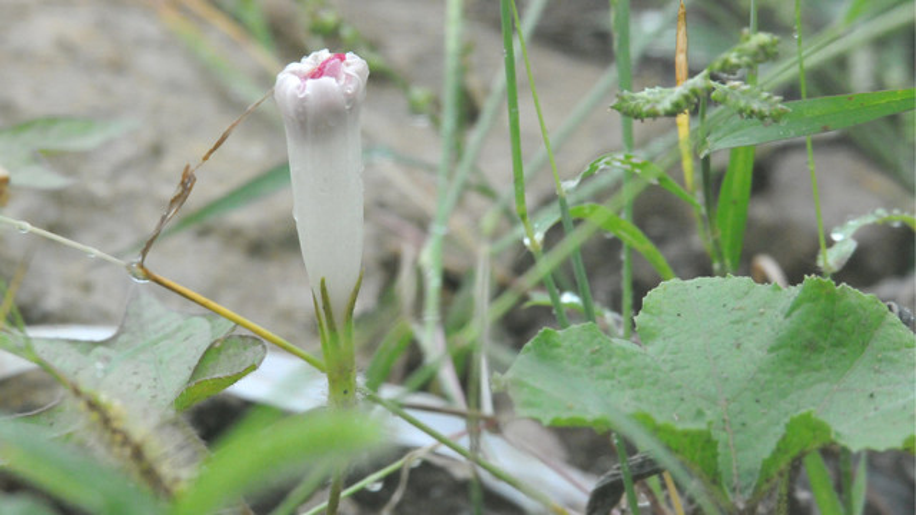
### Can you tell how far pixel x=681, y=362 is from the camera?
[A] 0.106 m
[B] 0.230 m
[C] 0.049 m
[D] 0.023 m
B

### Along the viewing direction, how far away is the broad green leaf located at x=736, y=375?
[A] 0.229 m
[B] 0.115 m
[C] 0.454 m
A

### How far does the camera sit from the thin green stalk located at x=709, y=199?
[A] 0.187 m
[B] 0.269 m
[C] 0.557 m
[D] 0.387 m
B

